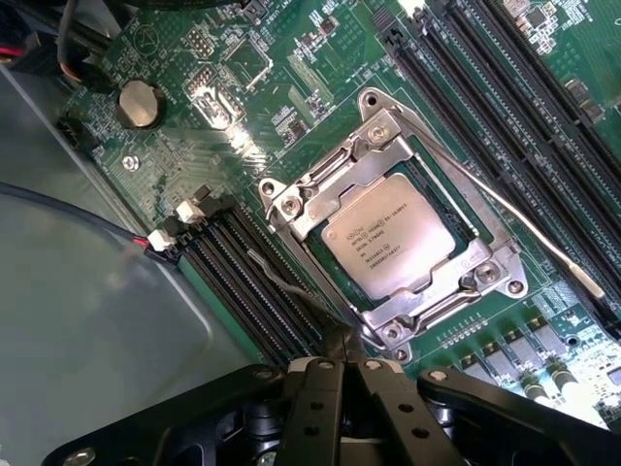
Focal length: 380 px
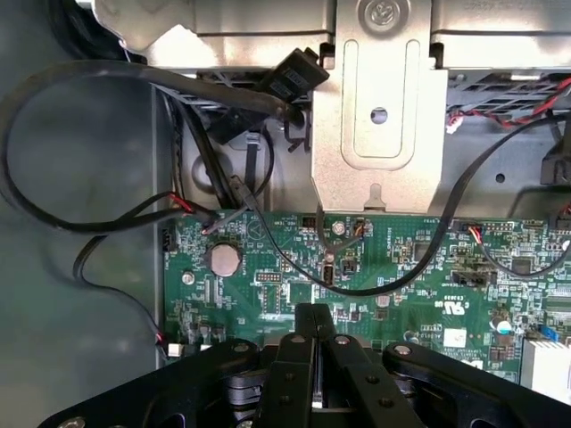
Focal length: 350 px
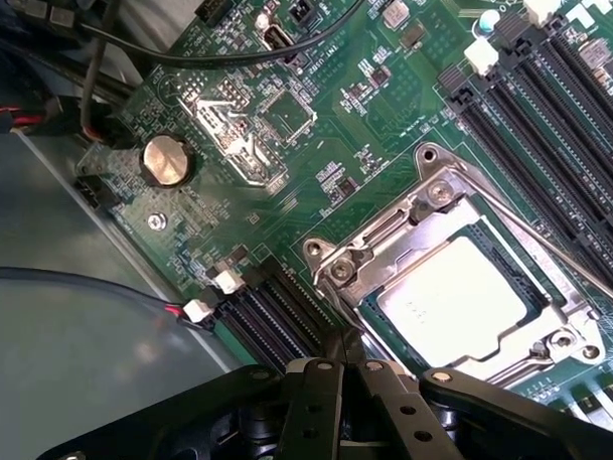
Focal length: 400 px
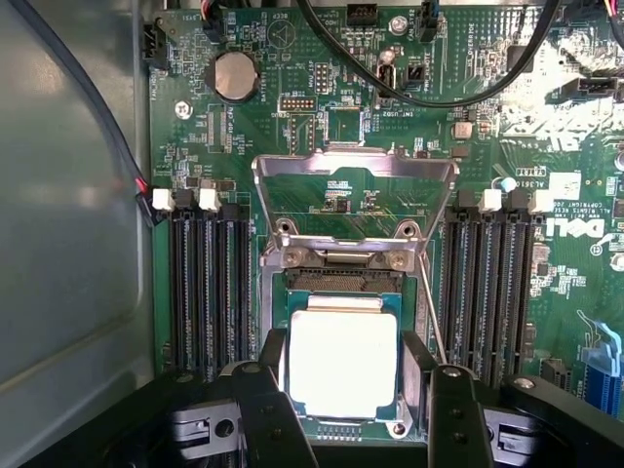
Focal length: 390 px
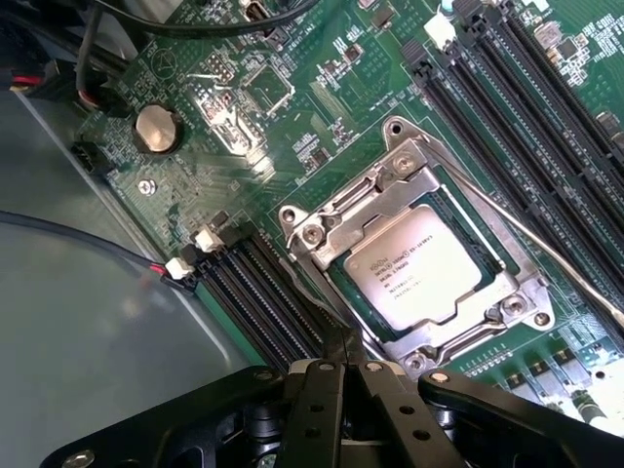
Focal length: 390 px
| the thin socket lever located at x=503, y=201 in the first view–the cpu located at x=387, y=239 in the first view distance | 45 mm. |
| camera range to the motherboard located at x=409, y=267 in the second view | 216 mm. |
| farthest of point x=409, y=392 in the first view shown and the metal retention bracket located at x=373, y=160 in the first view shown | The metal retention bracket located at x=373, y=160 in the first view shown. |
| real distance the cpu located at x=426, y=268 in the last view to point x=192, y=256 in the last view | 96 mm. |
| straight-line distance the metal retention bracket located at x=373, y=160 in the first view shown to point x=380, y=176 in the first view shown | 7 mm. |
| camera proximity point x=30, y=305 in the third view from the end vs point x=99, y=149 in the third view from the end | Point x=30, y=305 in the third view from the end. |
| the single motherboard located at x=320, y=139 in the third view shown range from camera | 151 mm. |
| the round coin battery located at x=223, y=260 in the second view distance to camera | 220 mm. |
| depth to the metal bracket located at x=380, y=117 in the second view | 129 mm. |
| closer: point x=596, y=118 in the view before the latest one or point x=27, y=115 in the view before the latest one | Point x=27, y=115 in the view before the latest one. |
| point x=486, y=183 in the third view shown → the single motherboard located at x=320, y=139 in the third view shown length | 62 mm. |
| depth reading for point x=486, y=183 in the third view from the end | 139 mm. |
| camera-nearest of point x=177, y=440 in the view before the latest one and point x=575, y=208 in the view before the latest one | Point x=177, y=440 in the view before the latest one. |
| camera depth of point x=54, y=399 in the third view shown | 114 mm. |
